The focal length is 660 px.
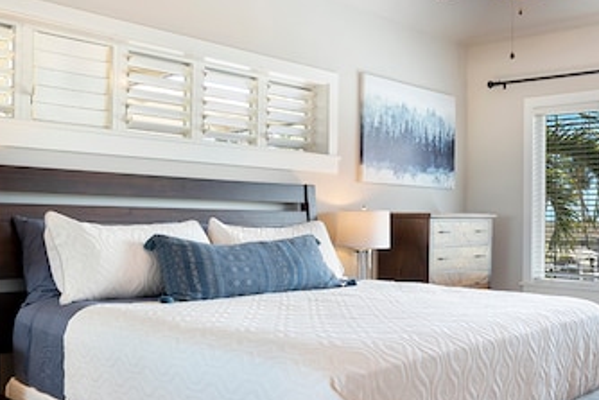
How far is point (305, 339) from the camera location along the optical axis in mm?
1944

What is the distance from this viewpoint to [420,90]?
213 inches

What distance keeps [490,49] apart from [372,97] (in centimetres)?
145

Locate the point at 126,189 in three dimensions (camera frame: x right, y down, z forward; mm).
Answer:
(-892, -53, 3600)

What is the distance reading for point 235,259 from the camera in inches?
124

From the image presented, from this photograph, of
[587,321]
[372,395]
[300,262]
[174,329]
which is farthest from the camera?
[300,262]

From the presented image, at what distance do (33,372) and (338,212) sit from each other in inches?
94.4

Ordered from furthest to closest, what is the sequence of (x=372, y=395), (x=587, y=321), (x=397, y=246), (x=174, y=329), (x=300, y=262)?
(x=397, y=246) > (x=300, y=262) > (x=587, y=321) > (x=174, y=329) > (x=372, y=395)

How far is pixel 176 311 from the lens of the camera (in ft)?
8.24

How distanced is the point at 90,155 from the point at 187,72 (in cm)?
77

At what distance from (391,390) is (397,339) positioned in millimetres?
271

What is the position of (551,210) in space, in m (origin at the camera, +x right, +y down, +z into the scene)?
(2.12, 0.09, 5.38)

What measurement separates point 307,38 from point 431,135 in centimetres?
149

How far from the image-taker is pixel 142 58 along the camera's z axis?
3.82 meters

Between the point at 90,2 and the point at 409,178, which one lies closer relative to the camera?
the point at 90,2

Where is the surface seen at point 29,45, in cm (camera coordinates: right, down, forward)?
(-130, -75, 342)

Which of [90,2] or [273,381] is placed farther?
[90,2]

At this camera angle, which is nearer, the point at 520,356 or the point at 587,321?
the point at 520,356

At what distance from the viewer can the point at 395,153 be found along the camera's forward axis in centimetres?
520

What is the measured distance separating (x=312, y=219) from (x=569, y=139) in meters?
2.37

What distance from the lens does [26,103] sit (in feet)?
11.2

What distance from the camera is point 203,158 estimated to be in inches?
158

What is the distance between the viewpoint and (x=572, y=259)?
5220 millimetres
